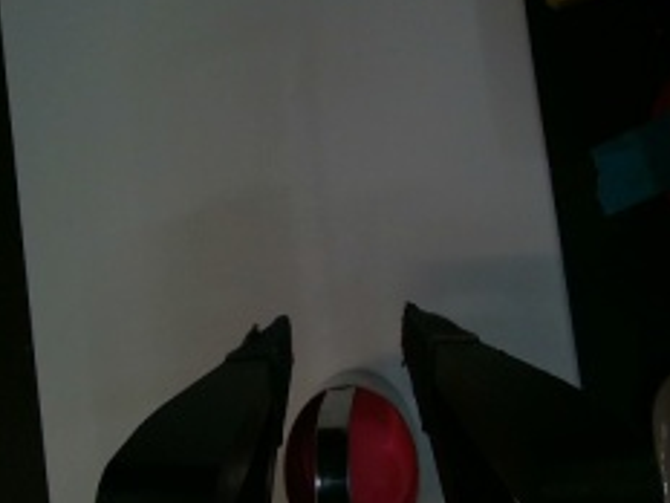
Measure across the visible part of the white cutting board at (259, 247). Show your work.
Real size: about 25.5 cm
Edge pixels: (30, 271), (553, 218)
Size in the image = sqrt((553 - 30)^2 + (271 - 218)^2) = 526 px
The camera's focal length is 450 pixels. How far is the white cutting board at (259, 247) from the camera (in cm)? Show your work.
Distance = focal length * real size / size in the image = 450 * 25.5 / 526 = 21.8 cm
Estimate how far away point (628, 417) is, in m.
0.18
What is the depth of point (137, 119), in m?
0.23
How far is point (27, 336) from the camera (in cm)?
23.6
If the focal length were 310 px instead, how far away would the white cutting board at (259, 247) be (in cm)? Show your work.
Distance = focal length * real size / size in the image = 310 * 25.5 / 526 = 15.0 cm
